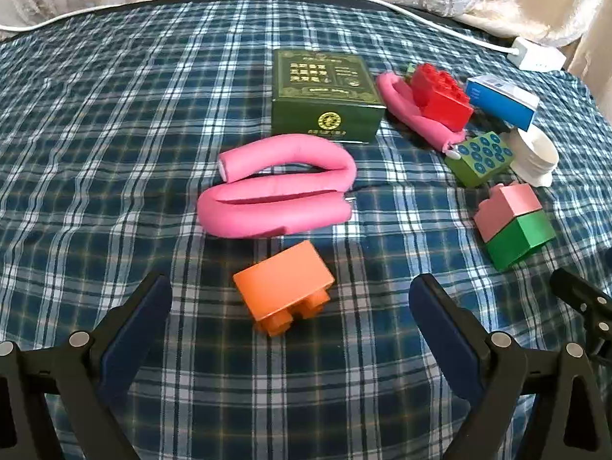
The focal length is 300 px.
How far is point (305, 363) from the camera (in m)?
0.109
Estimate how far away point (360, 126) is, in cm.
17.5
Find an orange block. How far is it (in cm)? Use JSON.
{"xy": [284, 293], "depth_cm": 9.9}
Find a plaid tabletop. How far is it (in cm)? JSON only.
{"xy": [43, 150], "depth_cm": 16.6}
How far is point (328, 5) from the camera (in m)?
0.355
